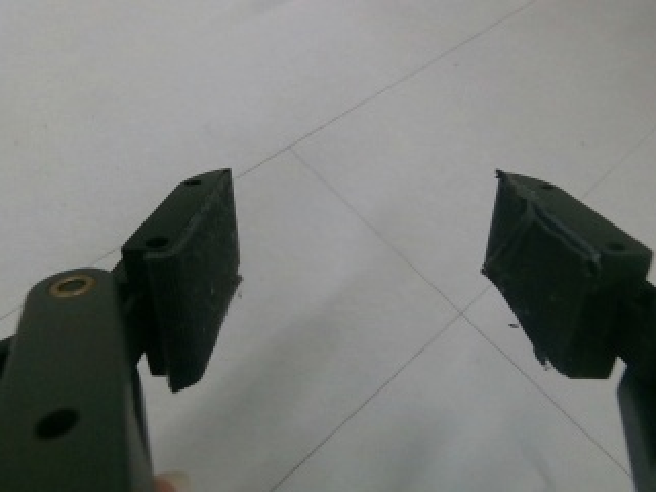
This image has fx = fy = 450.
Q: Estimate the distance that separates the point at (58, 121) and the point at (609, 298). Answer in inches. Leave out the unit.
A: 7.9
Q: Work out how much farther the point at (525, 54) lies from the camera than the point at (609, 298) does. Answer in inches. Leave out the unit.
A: 5.4
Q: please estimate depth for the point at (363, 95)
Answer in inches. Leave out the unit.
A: 7.7
